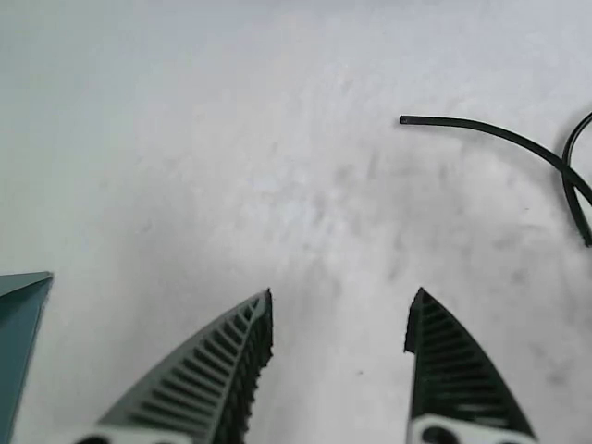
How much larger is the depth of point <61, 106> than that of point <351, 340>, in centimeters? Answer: 10.0 centimeters
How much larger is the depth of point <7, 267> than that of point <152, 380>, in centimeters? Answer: 14.5 centimeters
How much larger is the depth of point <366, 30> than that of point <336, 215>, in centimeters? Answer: 5.1 centimeters
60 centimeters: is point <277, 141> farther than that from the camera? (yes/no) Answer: no
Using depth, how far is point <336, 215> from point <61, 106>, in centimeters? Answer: 20.6 centimeters
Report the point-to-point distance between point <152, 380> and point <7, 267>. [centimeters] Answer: 19.6 centimeters
